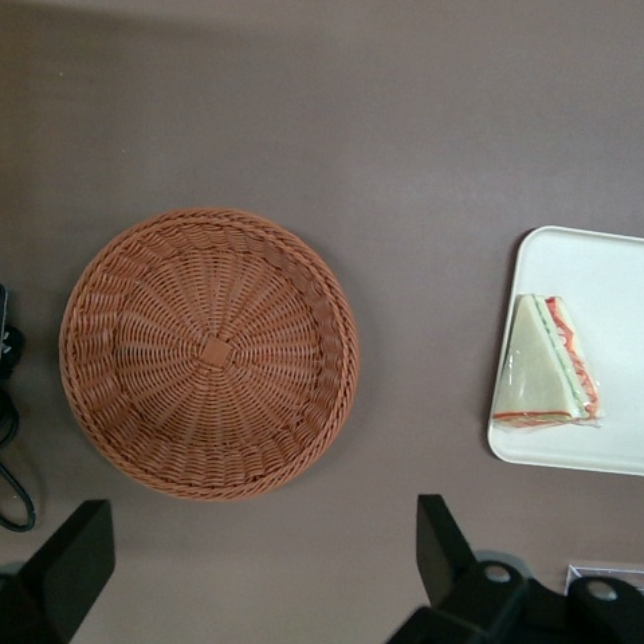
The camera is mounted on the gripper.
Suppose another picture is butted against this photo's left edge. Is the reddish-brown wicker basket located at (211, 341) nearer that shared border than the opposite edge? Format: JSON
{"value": "yes"}
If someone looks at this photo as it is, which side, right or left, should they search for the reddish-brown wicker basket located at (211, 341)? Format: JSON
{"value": "left"}
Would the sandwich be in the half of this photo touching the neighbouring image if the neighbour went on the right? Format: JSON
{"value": "yes"}
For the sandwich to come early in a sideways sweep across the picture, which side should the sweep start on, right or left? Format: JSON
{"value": "right"}
